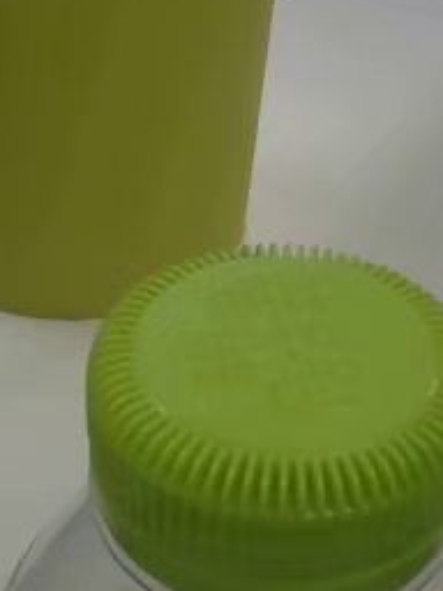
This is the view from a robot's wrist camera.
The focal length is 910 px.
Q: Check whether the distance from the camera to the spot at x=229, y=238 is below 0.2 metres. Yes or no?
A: no
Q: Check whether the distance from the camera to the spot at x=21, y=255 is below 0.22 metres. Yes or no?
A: no
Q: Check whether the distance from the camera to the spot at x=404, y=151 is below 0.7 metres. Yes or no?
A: yes
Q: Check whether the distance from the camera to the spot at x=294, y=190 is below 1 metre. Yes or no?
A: yes
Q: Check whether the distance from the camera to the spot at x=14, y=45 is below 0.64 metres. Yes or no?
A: yes
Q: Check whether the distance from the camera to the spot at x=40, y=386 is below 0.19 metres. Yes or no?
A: no
